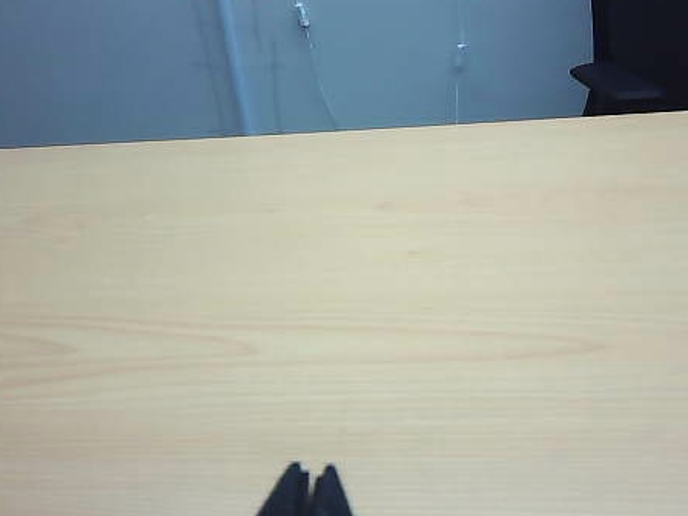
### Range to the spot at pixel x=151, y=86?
About 195.7 cm from the camera.

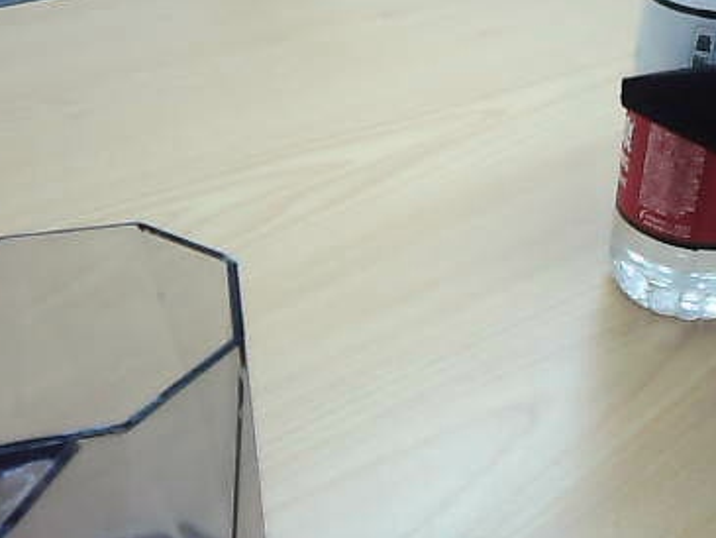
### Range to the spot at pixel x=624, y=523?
About 27.2 cm from the camera.

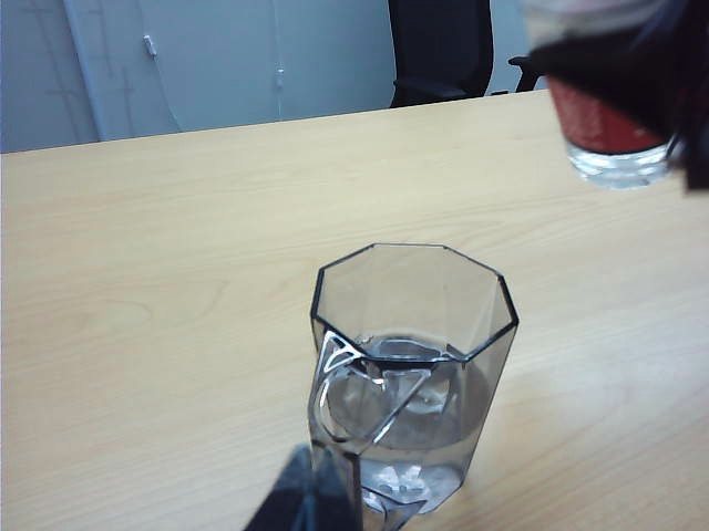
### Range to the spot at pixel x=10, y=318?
About 34.5 cm from the camera.

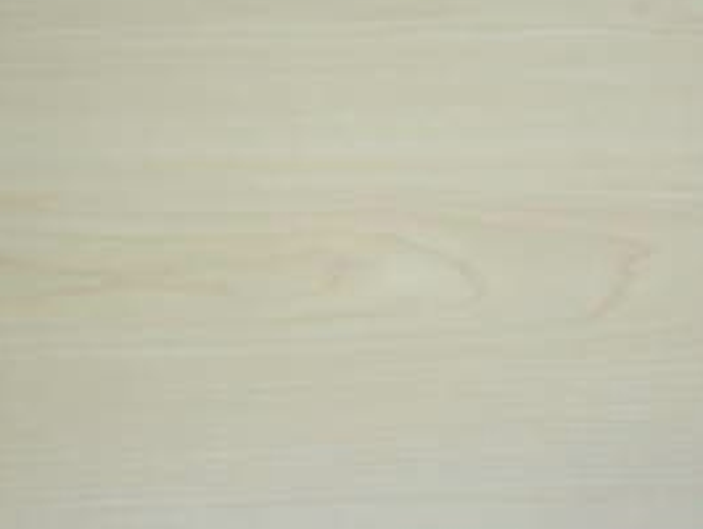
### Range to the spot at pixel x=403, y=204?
About 40.2 cm from the camera.

